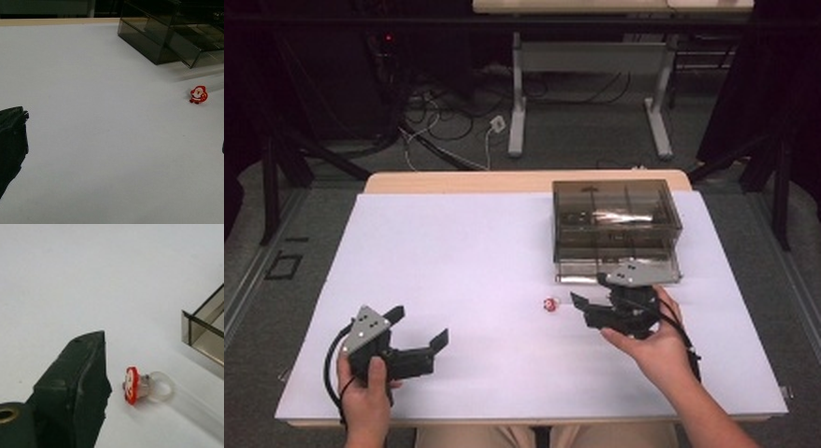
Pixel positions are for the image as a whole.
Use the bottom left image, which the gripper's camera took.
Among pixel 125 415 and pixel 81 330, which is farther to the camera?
pixel 81 330

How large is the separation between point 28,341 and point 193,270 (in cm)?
16.4

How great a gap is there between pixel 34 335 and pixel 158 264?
0.449ft

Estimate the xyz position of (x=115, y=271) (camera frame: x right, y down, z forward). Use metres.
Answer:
(0.005, -0.063, 0.316)

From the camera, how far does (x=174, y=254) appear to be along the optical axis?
32.6 centimetres

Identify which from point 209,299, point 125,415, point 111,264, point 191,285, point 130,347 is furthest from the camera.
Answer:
point 111,264

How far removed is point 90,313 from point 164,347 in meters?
0.073

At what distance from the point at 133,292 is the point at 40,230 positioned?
0.156 meters

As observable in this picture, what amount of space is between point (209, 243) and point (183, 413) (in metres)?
0.204

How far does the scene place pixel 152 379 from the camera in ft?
0.744

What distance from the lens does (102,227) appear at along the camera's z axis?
37.5cm

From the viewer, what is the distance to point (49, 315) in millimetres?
285

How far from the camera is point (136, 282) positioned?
11.90 inches

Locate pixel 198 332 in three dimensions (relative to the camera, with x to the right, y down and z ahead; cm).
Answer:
(5.1, -0.2, 18.4)

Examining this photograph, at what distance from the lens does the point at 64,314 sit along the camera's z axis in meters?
0.284

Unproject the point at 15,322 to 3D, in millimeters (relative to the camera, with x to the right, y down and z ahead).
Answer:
(-79, -12, 285)

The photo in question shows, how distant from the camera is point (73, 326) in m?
0.273

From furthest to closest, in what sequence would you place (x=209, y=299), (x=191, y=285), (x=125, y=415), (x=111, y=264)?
(x=111, y=264)
(x=191, y=285)
(x=125, y=415)
(x=209, y=299)

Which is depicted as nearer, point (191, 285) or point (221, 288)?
point (221, 288)

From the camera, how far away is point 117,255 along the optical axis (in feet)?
1.098

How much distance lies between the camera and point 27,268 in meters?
0.334

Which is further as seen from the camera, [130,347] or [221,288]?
[130,347]
